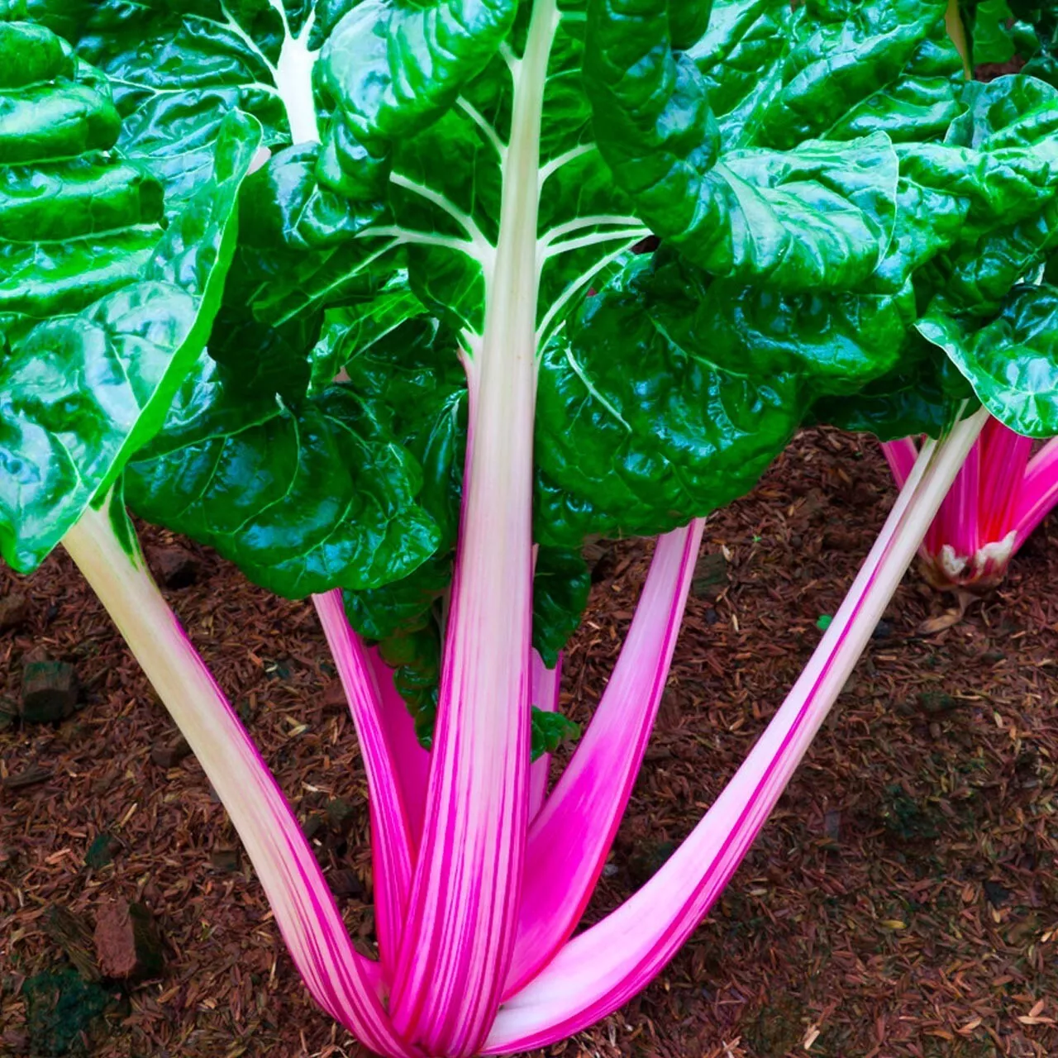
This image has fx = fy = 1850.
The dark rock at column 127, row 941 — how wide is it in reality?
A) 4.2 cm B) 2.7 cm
B
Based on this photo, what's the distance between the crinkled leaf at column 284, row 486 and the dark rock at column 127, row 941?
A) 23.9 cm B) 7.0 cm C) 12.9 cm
A
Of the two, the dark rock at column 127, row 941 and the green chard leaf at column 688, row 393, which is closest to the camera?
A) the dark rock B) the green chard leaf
B
